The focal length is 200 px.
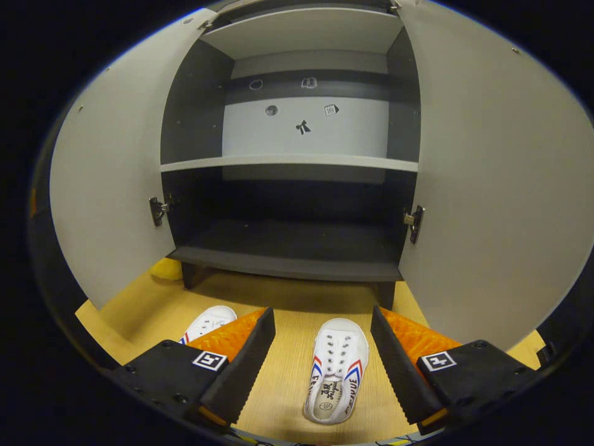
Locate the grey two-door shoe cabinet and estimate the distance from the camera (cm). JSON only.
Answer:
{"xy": [292, 248], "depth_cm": 37.0}

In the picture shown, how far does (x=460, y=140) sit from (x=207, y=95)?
0.573 metres

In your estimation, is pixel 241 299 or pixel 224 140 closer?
pixel 241 299

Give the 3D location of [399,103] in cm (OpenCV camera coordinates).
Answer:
(22.4, -32.2, 33.3)

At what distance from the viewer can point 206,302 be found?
35.2cm

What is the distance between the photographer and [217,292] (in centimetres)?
38.5

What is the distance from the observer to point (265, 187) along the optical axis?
53.5 cm

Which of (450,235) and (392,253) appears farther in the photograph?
(392,253)

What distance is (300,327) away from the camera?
30.4cm

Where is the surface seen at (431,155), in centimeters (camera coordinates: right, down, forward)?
(16.6, -10.0, 19.2)

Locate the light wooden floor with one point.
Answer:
(280, 384)

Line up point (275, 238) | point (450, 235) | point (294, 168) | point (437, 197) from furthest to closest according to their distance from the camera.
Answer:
point (294, 168), point (275, 238), point (437, 197), point (450, 235)

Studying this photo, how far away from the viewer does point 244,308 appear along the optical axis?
34.8cm

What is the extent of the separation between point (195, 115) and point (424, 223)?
0.548m

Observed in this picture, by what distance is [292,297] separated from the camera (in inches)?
15.07

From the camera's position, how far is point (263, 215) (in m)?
0.538

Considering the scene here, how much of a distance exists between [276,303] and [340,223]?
268mm

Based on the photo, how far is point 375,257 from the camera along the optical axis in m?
0.327

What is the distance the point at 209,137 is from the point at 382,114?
1.593ft
